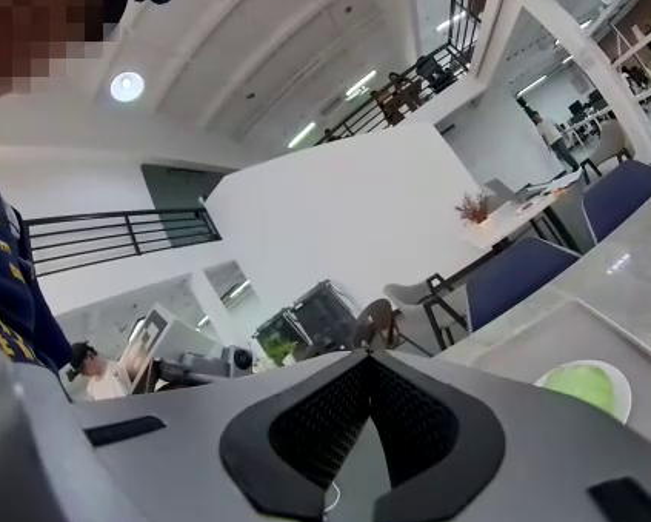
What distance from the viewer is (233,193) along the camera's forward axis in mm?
4092

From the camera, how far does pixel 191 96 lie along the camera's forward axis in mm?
4574

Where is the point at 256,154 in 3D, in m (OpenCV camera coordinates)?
(-2.293, -3.316, 6.973)

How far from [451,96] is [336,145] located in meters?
2.720

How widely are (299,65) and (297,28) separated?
1.067m

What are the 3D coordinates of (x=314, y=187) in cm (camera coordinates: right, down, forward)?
(-18.1, -110.0, 339.4)

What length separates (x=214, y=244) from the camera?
4.241 m

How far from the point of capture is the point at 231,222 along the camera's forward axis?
4237 millimetres

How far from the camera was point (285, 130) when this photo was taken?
276.02 inches

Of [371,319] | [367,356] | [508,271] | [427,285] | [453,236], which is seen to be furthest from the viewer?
[453,236]

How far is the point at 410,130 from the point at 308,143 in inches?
203.89

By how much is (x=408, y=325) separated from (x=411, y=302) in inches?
41.67

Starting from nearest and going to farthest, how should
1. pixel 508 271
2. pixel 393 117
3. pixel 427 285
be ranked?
pixel 508 271
pixel 427 285
pixel 393 117

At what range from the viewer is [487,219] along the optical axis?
1.162 m

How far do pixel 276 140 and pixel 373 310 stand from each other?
23.645 feet

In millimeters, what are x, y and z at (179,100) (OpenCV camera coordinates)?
(-3650, -3646, 4505)

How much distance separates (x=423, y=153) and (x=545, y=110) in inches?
199.49

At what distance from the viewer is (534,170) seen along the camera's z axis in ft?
12.257

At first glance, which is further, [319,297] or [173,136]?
[173,136]

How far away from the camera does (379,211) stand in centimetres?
305.2

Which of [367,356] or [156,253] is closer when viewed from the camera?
[367,356]

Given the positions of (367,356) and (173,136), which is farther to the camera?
(173,136)

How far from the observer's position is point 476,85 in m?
3.172
